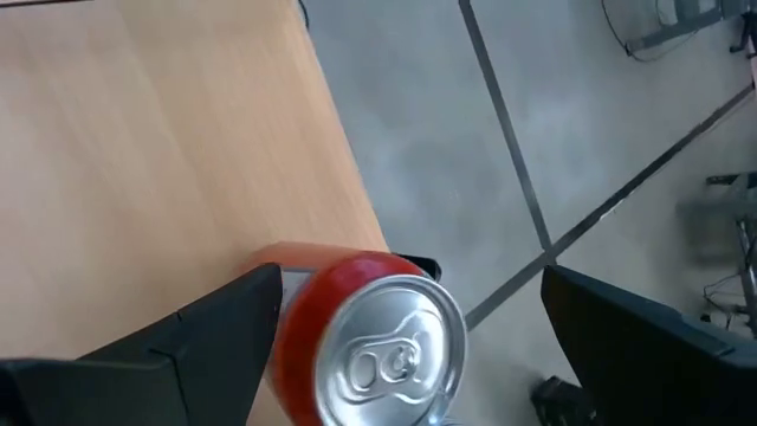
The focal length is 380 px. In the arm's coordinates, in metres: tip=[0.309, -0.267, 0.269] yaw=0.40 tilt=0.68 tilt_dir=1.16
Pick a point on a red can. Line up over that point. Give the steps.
Red can: pixel (368, 344)
Where the gripper would land: (409, 276)
Offset right in the picture: about -0.013 m
Offset up in the picture: about -0.018 m
Picture right, in the arm's axes = (cos(yaw), sin(yaw)) = (cos(0.40), sin(0.40)) = (0.921, 0.389)
Picture up, in the arm's axes = (-sin(yaw), cos(yaw)) = (-0.389, 0.921)
Move = offset right * picture right + offset up * picture up = -0.013 * (0.921, 0.389) + (-0.018) * (-0.389, 0.921) = (-0.005, -0.022) m
New position = tip + move = (0.309, -0.267) + (-0.005, -0.022) = (0.304, -0.289) m
Distance to move = sqrt((-0.005)^2 + (-0.022)^2) = 0.023 m
Lined up already (within 0.02 m)? 0.023 >= 0.02, so no
